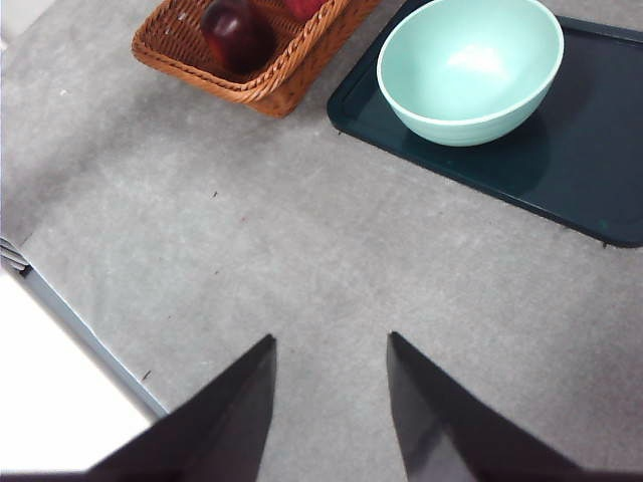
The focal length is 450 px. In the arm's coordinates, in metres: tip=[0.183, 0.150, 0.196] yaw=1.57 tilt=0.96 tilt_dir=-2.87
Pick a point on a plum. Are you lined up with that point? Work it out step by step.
Plum: at (236, 30)
Spot straight below the gripper: (433, 435)
Offset right in the picture ≈ -0.123 m
Offset up in the picture ≈ 0.325 m
Picture right, in the arm's axes = (cos(yaw), sin(yaw)) = (cos(1.57), sin(1.57)) = (0.001, 1.000)
Picture up, in the arm's axes = (-sin(yaw), cos(yaw)) = (-1.000, 0.001)
Move = offset right × picture right + offset up × picture up = -0.123 × (0.001, 1.000) + 0.325 × (-1.000, 0.001) = (-0.325, -0.123) m
Goal = tip + move = (0.183, 0.150) + (-0.325, -0.123) = (-0.142, 0.027) m
Length of the move = √((-0.325)² + (-0.123)²) = 0.347 m
Lined up (within 0.02 m)? 0.347 ≥ 0.02, so no
